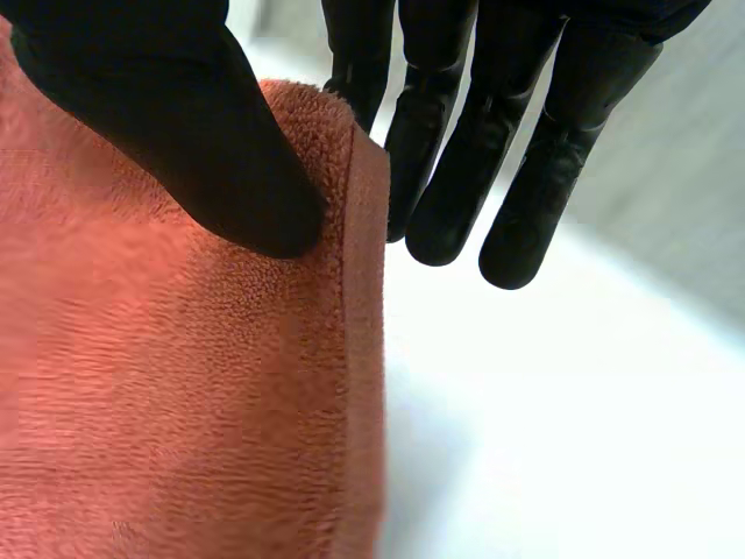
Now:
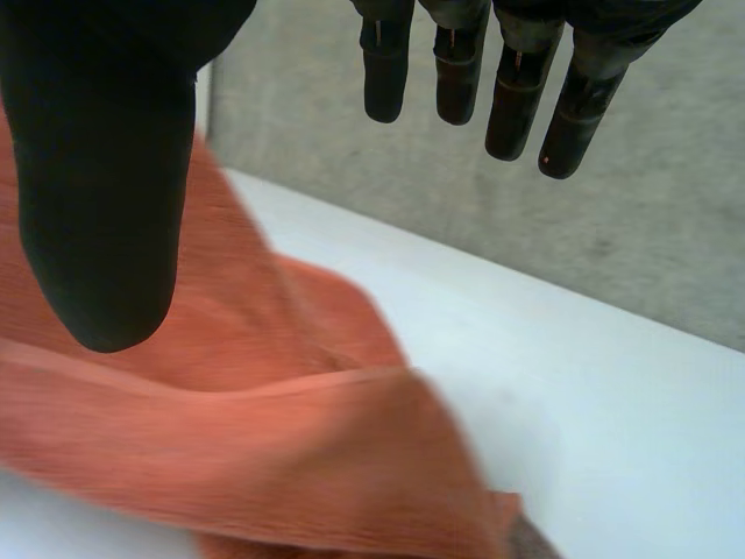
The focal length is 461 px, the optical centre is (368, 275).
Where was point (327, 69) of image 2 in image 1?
out of view
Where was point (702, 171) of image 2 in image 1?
out of view
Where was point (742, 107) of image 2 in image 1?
out of view
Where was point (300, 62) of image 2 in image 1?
out of view
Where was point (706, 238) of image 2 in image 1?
out of view
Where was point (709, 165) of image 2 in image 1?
out of view
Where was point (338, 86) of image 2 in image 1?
out of view
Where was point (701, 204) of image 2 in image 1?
out of view
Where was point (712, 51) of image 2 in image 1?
out of view
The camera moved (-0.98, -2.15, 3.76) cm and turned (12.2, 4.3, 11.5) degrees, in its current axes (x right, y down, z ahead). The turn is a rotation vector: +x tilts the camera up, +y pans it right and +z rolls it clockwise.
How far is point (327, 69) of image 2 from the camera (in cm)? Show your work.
Match in image 1: out of view, so can't triangulate
Depth ≈ 78.1 cm
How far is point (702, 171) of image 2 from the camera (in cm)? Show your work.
Match in image 1: out of view, so can't triangulate
Depth ≈ 54.7 cm
